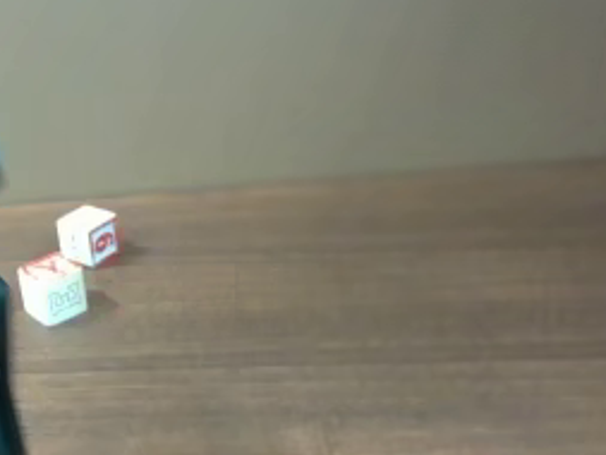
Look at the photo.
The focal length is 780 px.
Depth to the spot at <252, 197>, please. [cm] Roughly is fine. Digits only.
61
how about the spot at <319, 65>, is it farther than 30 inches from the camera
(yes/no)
no
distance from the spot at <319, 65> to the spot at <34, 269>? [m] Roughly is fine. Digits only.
0.27
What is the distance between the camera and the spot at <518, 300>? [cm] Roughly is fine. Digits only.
48
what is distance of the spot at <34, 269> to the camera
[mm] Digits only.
447
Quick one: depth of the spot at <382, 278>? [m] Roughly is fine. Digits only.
0.50
